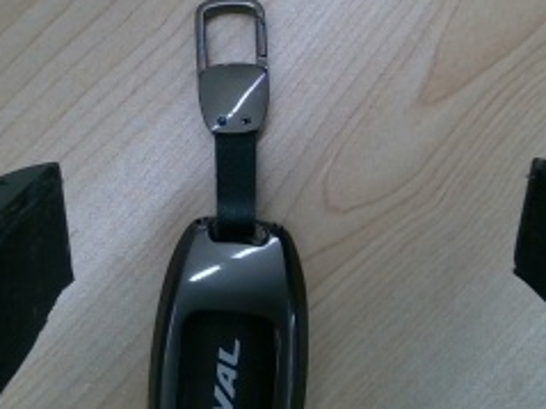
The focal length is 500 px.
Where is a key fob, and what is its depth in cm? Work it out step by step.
Position in the image: (227, 380)
Opposite edges: (156, 323), (304, 323)
Size in pixels = 304 - 156 = 148 px
True size ≈ 3.9 cm
Distance from the camera = focal length × true size / size in pixels = 500 × 3.9 / 148 = 13.2 cm
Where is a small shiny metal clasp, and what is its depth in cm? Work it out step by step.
Position in the image: (234, 83)
Opposite edges: (197, 65), (266, 65)
Size in pixels = 266 - 197 = 69 px
True size ≈ 2.1 cm
Distance from the camera = focal length × true size / size in pixels = 500 × 2.1 / 69 = 15.2 cm
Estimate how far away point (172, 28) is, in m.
0.155
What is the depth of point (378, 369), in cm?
14.2
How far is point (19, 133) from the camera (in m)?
0.154
